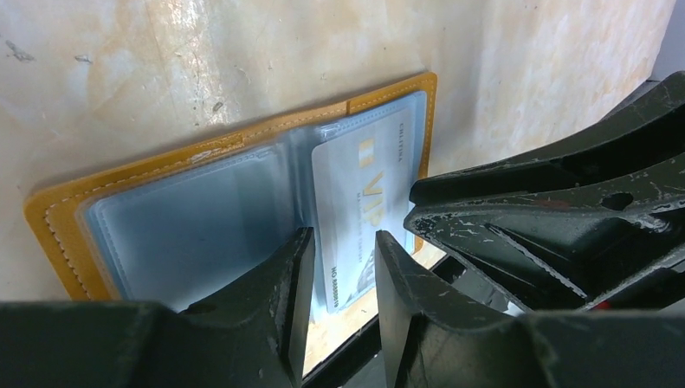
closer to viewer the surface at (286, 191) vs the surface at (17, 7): The surface at (17, 7).
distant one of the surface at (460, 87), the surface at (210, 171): The surface at (460, 87).
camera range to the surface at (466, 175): 17.5 cm.
